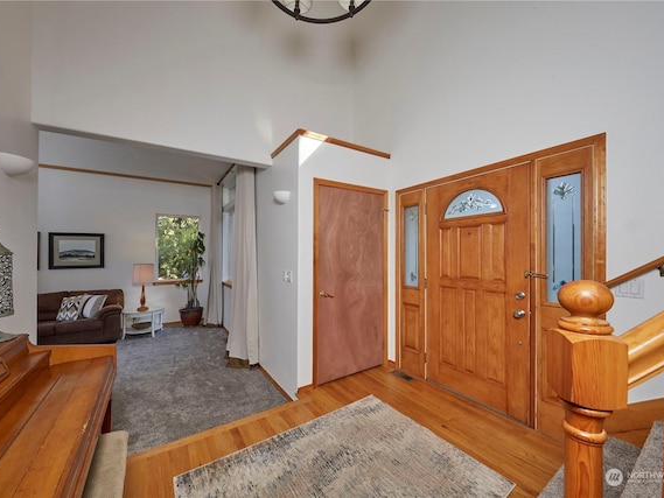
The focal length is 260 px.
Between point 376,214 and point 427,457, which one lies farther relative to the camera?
point 376,214

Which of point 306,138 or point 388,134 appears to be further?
point 388,134

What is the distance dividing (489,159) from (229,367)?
3500mm

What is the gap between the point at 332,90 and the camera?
140 inches

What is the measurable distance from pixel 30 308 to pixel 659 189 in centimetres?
435

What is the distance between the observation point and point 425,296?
2.66 meters

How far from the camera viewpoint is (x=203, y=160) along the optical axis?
4227 millimetres

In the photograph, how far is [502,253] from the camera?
7.07 feet

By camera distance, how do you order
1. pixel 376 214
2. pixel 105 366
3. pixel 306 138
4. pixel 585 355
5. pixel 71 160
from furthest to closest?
pixel 71 160 → pixel 376 214 → pixel 306 138 → pixel 105 366 → pixel 585 355

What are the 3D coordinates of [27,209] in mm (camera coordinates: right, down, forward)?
(-2398, -313, 1947)

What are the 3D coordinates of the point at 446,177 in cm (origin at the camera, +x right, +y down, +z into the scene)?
(104, -66, 250)

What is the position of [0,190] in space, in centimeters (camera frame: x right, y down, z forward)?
(-217, -38, 161)

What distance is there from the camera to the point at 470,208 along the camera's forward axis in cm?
234

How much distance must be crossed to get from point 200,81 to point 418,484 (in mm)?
3709

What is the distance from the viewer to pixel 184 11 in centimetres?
257

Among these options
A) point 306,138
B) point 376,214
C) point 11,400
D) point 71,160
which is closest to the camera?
point 11,400

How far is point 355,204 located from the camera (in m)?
2.80

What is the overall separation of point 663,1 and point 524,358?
2230 millimetres

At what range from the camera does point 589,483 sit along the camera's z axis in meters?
0.55

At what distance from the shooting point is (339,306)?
8.80 ft

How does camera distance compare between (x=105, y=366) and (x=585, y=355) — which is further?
(x=105, y=366)

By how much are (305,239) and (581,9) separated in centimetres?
245

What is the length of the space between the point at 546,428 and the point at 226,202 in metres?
5.10
